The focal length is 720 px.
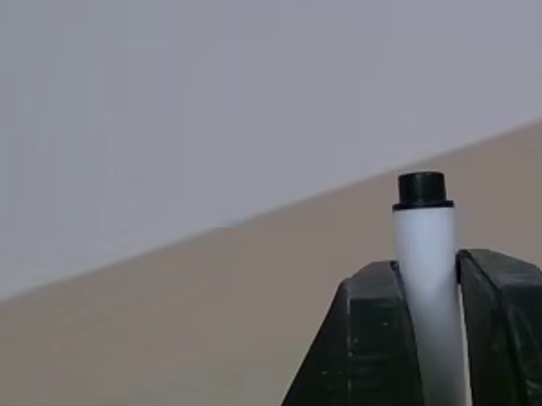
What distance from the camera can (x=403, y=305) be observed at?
0.251 ft

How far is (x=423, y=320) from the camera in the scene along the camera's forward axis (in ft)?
0.31

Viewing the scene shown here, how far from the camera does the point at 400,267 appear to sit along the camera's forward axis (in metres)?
0.10

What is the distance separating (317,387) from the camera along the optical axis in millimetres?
68

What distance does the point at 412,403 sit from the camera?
2.52 inches

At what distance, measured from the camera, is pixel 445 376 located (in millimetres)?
94
